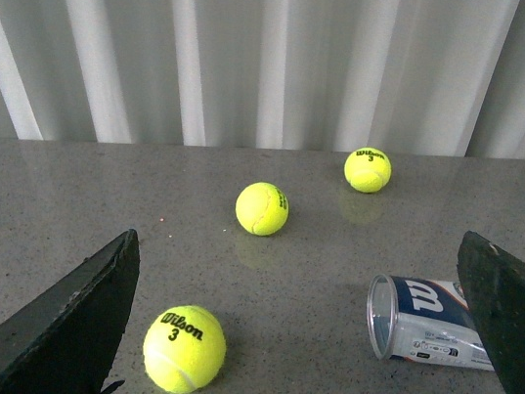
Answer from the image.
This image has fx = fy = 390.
In the tool frame, the up-or-down offset from the tool line to the ball @ (185, 340) is 20.6 centimetres down.
To line the gripper up with the ball @ (185, 340), it needs to move 6.8 centimetres to the left.
Projected onto the approach axis, the distance from the fingertips to the ball @ (185, 340) comes to 12.1 centimetres.
